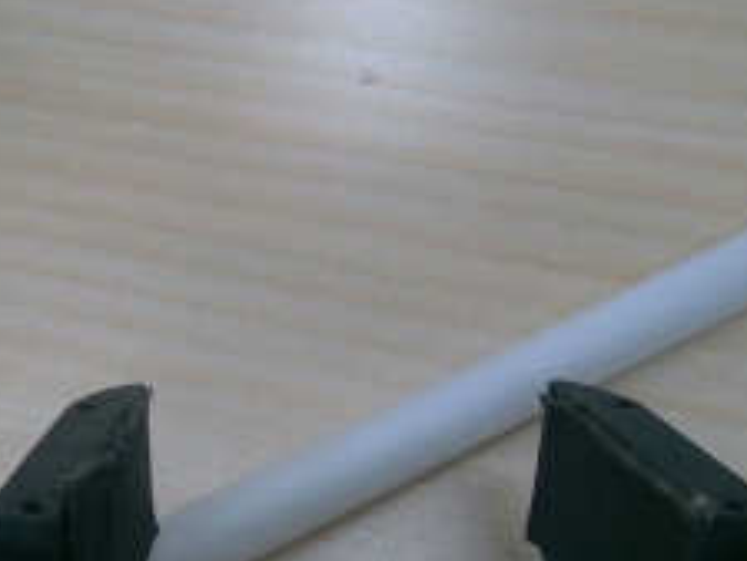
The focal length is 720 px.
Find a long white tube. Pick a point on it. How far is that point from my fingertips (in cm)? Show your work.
Where the fingertips would meet: at (334, 423), depth ≈ 11.2 cm
Long white tube: at (343, 473), depth ≈ 11.5 cm
Forward = object depth - fingertip depth = 11.5 - 11.2 = 0.3 cm
Right of the fingertips ≈ 0.2 cm
Down from the fingertips ≈ 0.8 cm
Straight-line distance = √(forward² + right² + down²) = √(0.3² + 0.2² + 0.8²) = 0.9 cm
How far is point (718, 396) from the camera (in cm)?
12.5
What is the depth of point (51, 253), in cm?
14.3
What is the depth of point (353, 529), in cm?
11.8
